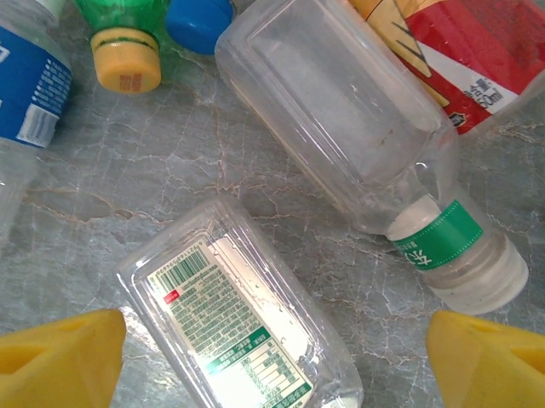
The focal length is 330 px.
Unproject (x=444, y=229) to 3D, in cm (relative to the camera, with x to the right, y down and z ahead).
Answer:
(6.9, 1.2, 13.7)

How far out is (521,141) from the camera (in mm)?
179

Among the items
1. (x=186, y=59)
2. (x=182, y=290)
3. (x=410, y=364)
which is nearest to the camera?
(x=182, y=290)

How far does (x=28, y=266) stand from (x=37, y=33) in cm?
12.7

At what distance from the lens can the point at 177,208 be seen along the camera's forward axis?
0.188m

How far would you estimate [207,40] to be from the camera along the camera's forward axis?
0.161 m

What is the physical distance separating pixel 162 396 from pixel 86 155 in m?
0.143

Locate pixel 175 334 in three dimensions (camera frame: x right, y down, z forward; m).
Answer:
(-0.037, 0.050, 0.123)

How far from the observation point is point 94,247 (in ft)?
0.623

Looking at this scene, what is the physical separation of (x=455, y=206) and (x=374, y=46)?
0.073 metres

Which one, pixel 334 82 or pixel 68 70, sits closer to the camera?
pixel 334 82

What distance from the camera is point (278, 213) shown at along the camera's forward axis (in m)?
0.185

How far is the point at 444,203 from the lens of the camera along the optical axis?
13.7 cm

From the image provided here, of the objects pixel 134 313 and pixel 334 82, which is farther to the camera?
pixel 134 313

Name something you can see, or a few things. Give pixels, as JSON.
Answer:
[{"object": "flat clear bottle", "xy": [243, 327]}]

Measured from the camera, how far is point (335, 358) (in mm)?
129

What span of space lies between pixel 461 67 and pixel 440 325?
0.100 metres

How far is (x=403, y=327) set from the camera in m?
0.176
